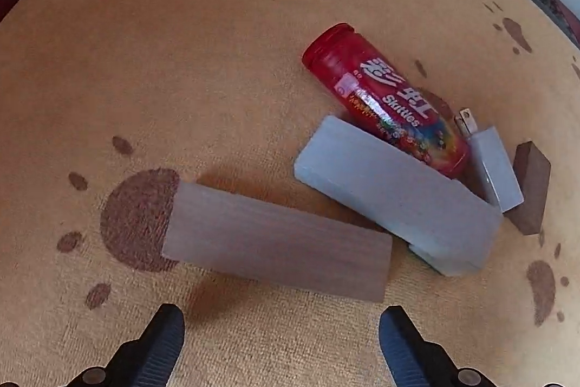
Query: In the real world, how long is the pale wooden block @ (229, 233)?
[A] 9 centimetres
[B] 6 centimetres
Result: [A] 9 centimetres
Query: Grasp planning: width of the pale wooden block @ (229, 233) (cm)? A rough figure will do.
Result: 3 centimetres
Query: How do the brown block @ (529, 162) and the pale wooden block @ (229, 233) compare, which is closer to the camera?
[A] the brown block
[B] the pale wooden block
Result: [B] the pale wooden block
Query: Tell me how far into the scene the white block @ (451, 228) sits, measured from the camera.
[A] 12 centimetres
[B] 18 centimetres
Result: [A] 12 centimetres
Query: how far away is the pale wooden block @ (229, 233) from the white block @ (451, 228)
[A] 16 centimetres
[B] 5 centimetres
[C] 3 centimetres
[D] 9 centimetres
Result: [D] 9 centimetres
